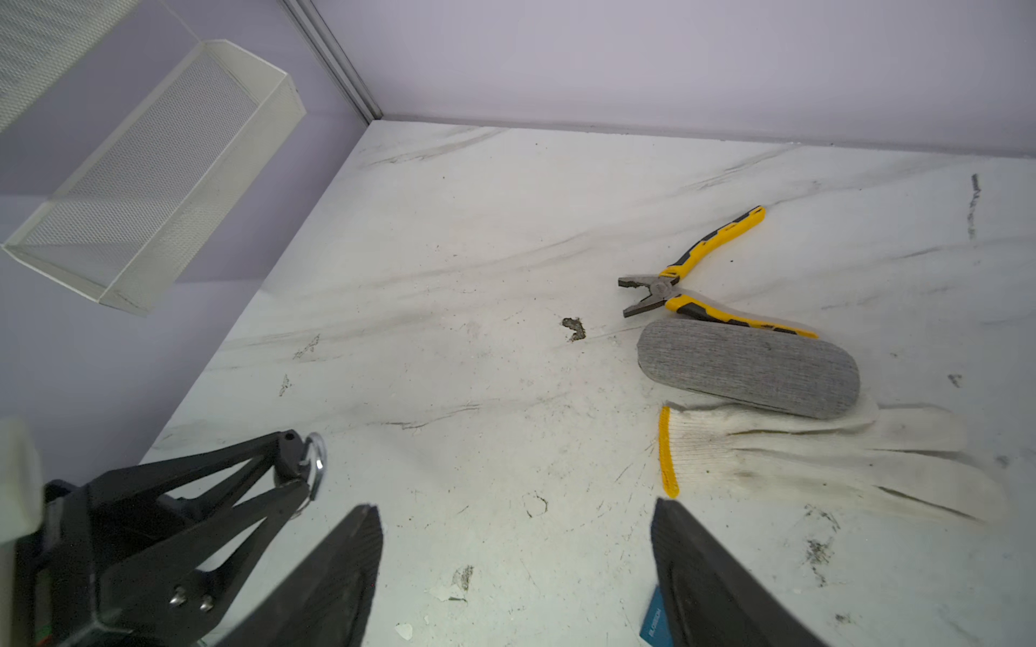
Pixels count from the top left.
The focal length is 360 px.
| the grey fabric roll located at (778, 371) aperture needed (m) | 0.059 |
